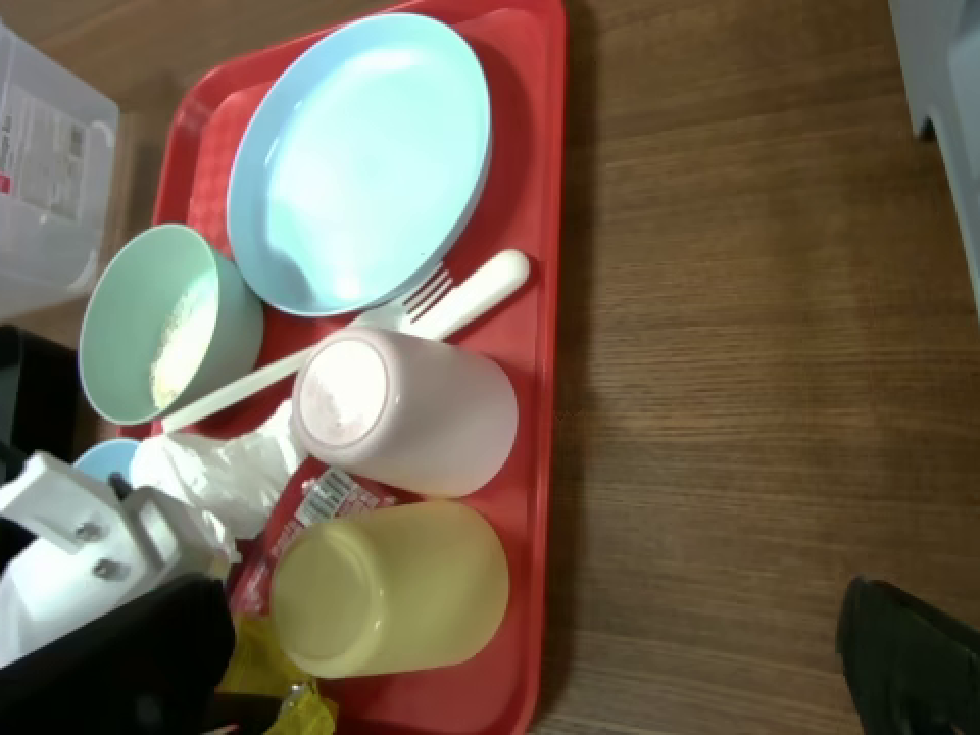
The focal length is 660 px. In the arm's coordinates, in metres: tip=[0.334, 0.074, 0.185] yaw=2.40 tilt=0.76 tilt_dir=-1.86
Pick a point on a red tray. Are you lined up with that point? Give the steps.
Red tray: pixel (470, 697)
Where the gripper would land if lowered vertically: (720, 560)
Gap right in the image ~ -0.113 m
Gap up in the image ~ -0.063 m
Image right, in the arm's axes = (cos(yaw), sin(yaw)) = (cos(2.40), sin(2.40)) = (-0.737, 0.675)
Image up, in the arm's axes = (-sin(yaw), cos(yaw)) = (-0.675, -0.737)
Move = gap right * image right + gap up * image up = -0.113 * (-0.737, 0.675) + (-0.063) * (-0.675, -0.737) = (0.126, -0.030) m
New position = tip + move = (0.334, 0.074) + (0.126, -0.030) = (0.460, 0.044) m
Length of the move = sqrt(0.126**2 + (-0.030)**2) = 0.130 m
Lined up (within 0.02 m)? 0.130 >= 0.02, so no
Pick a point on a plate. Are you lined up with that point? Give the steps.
Plate: pixel (366, 143)
Where the gripper would land if lowered vertically: (720, 560)
Gap right in the image ~ -0.193 m
Gap up in the image ~ 0.236 m
Image right, in the arm's axes = (cos(yaw), sin(yaw)) = (cos(2.40), sin(2.40)) = (-0.737, 0.675)
Image up, in the arm's axes = (-sin(yaw), cos(yaw)) = (-0.675, -0.737)
Move = gap right * image right + gap up * image up = -0.193 * (-0.737, 0.675) + 0.236 * (-0.675, -0.737) = (-0.017, -0.304) m
New position = tip + move = (0.334, 0.074) + (-0.017, -0.304) = (0.317, -0.230) m
Length of the move = sqrt((-0.017)**2 + (-0.304)**2) = 0.304 m
Lined up (within 0.02 m)? 0.304 >= 0.02, so no
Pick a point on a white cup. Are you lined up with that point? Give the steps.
White cup: pixel (403, 401)
Where the gripper would land if lowered vertically: (720, 560)
Gap right in the image ~ -0.102 m
Gap up in the image ~ 0.058 m
Image right, in the arm's axes = (cos(yaw), sin(yaw)) = (cos(2.40), sin(2.40)) = (-0.737, 0.675)
Image up, in the arm's axes = (-sin(yaw), cos(yaw)) = (-0.675, -0.737)
Move = gap right * image right + gap up * image up = -0.102 * (-0.737, 0.675) + 0.058 * (-0.675, -0.737) = (0.036, -0.112) m
New position = tip + move = (0.334, 0.074) + (0.036, -0.112) = (0.370, -0.038) m
Length of the move = sqrt(0.036**2 + (-0.112)**2) = 0.118 m
Lined up (within 0.02 m)? 0.118 >= 0.02, so no
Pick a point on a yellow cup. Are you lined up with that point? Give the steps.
Yellow cup: pixel (388, 599)
Where the gripper would land if lowered vertically: (720, 560)
Gap right in the image ~ -0.105 m
Gap up in the image ~ -0.014 m
Image right, in the arm's axes = (cos(yaw), sin(yaw)) = (cos(2.40), sin(2.40)) = (-0.737, 0.675)
Image up, in the arm's axes = (-sin(yaw), cos(yaw)) = (-0.675, -0.737)
Move = gap right * image right + gap up * image up = -0.105 * (-0.737, 0.675) + (-0.014) * (-0.675, -0.737) = (0.087, -0.061) m
New position = tip + move = (0.334, 0.074) + (0.087, -0.061) = (0.421, 0.013) m
Length of the move = sqrt(0.087**2 + (-0.061)**2) = 0.106 m
Lined up (within 0.02 m)? 0.106 >= 0.02, so no
